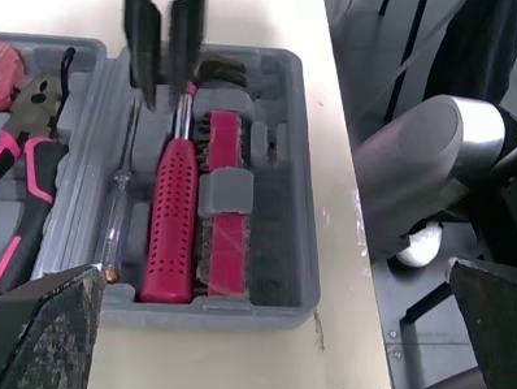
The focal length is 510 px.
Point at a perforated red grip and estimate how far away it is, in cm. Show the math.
Pixel: (168, 280)
Edges: (152, 220), (194, 222)
Size in the image = √((194 - 152)² + (222 - 220)²) = 42 px
Real size ≈ 2.0 cm
Depth = focal length · real size / size in the image = 510 · 2.0 / 42 = 24.3 cm
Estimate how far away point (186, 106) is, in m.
0.305
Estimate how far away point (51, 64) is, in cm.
32.9
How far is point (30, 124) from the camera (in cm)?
28.9
